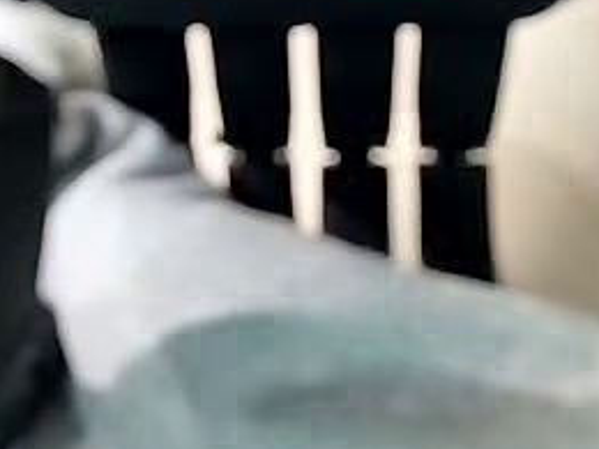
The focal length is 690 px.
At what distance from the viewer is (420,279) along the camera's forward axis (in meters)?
0.119

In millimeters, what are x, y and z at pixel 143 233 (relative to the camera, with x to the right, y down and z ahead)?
(-28, 2, 129)

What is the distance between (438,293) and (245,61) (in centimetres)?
5.0

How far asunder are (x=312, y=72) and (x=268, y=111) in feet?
0.043

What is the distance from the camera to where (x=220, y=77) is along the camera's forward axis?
113 mm

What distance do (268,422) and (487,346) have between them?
38mm

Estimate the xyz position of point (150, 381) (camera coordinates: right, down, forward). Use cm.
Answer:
(-2.4, 2.5, 11.7)

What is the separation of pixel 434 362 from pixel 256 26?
61mm

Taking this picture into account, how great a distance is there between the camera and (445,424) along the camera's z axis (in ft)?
0.367

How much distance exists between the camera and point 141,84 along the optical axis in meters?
0.114

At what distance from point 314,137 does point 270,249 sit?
2.2cm

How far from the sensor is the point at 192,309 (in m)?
0.120

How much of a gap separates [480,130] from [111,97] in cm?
6.4

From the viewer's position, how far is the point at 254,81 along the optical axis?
0.115 metres

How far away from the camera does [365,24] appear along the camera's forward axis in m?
0.091

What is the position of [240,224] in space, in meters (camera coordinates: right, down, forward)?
(-0.011, 0.000, 0.129)

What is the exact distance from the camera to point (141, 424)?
115mm

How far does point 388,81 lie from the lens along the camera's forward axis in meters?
0.114
